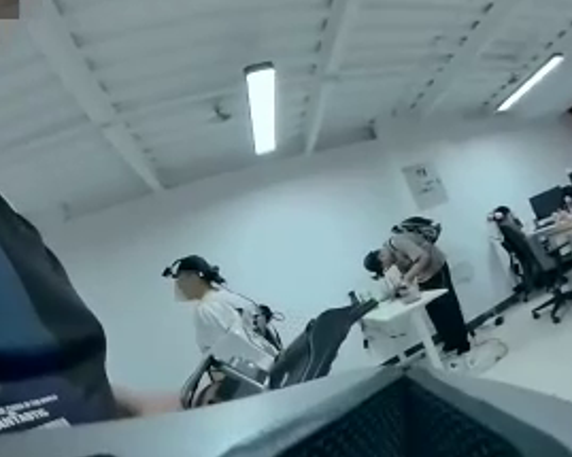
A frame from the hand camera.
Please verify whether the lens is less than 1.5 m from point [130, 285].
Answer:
No.
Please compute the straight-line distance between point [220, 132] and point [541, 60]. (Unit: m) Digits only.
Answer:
3.99
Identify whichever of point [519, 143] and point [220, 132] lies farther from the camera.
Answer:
point [519, 143]
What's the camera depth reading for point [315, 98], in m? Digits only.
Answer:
2.88
